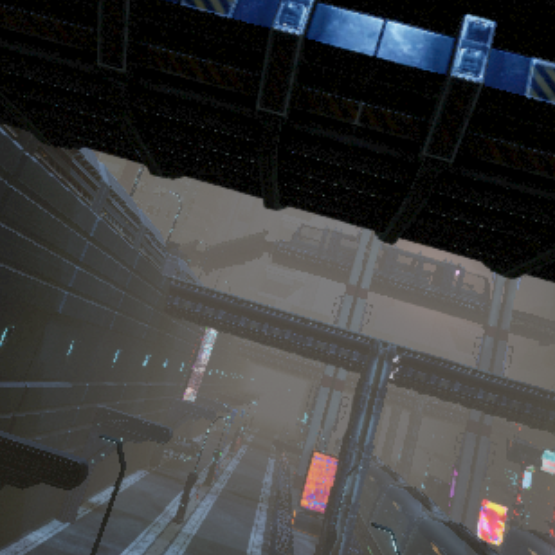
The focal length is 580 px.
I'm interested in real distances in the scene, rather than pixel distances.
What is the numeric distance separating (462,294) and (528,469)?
26.8 metres

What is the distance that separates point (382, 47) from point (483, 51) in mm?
723

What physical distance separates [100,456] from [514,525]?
32.9 metres

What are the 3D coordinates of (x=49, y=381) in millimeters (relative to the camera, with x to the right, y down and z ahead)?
(-8432, 3657, 22470)

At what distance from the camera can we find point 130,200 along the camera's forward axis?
84.8 ft

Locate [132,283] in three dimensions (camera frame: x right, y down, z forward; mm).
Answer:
(-6642, 98, 27103)

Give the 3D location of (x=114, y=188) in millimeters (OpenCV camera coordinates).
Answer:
(-6441, -3672, 22823)

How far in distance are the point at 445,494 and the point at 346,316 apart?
20731mm

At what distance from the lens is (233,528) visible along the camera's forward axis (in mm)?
35067

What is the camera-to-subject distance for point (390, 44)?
161 inches

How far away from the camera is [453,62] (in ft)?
12.8

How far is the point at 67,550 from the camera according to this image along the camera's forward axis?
24.4m

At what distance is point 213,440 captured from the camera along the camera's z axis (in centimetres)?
7026

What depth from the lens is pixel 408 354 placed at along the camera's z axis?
35817 mm

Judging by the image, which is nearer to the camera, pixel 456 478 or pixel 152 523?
pixel 152 523

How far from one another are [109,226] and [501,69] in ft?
64.9

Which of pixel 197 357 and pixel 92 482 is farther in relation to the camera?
pixel 197 357

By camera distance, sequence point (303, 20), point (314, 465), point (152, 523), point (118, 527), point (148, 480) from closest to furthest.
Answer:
point (303, 20), point (118, 527), point (152, 523), point (148, 480), point (314, 465)

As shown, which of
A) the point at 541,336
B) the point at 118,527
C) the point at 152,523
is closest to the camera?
the point at 118,527

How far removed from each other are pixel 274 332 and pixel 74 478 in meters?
18.5

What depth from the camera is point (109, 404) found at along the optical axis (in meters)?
29.9

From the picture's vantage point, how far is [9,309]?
56.7ft

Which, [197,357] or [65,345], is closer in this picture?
[65,345]
